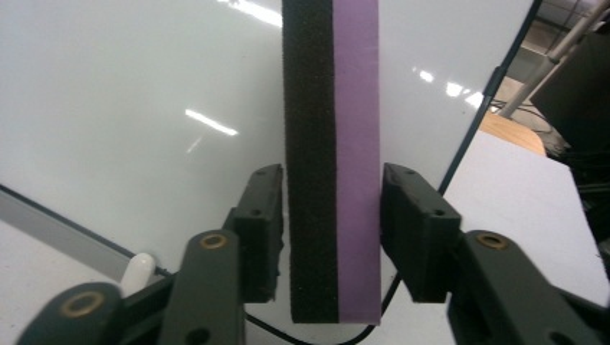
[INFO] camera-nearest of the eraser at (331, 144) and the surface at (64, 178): eraser at (331, 144)
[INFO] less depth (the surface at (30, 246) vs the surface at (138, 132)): surface at (138, 132)
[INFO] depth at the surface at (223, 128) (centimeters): 14.5
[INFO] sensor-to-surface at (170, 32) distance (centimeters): 14.6
